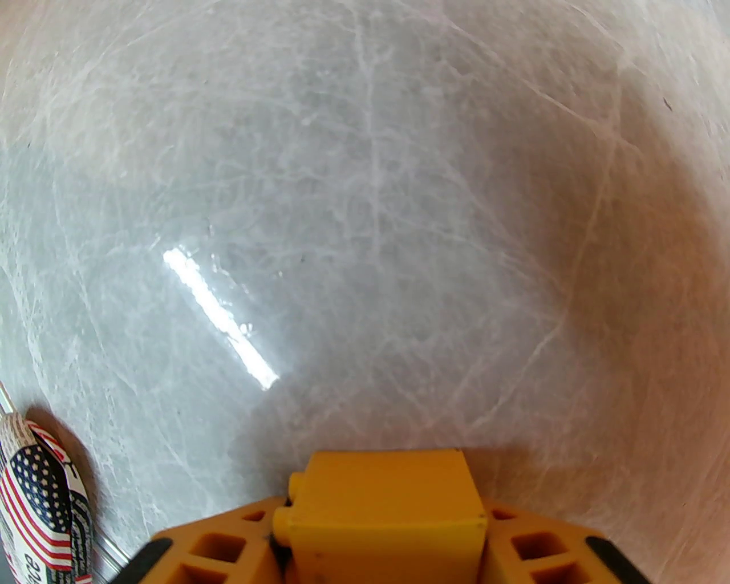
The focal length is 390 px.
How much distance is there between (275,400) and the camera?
0.094m

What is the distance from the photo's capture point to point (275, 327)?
0.300 feet

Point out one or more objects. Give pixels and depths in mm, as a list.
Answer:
- yellow lego [382,499]: 71 mm

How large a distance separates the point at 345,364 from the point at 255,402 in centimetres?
2.6

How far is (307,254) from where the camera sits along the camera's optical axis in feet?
0.293

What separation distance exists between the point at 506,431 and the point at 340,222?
0.221ft

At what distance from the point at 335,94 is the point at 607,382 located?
0.347ft

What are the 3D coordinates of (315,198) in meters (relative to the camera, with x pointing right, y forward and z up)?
(-0.013, 0.088, 0.027)

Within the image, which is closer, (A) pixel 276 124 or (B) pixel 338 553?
(B) pixel 338 553

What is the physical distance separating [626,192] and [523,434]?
0.073 meters

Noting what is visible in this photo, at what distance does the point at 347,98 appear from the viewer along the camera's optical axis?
8.5 centimetres

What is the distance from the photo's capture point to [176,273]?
0.298 ft

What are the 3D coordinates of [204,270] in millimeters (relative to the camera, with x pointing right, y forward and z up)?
(-42, 91, 11)

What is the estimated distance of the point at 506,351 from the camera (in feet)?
0.296

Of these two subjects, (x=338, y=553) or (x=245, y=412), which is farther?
(x=245, y=412)

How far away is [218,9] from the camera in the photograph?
8.1 cm

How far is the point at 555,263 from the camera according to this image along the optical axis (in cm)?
8.7
